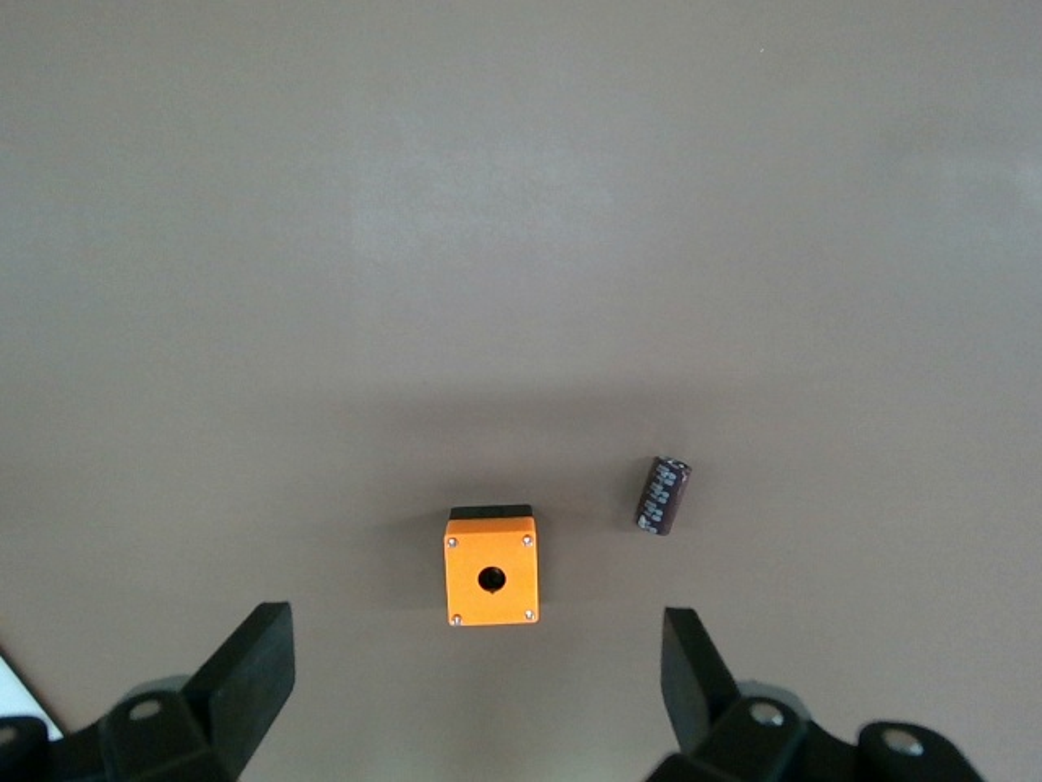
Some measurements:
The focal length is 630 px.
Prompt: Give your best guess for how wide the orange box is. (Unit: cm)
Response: The orange box: about 7.0 centimeters.

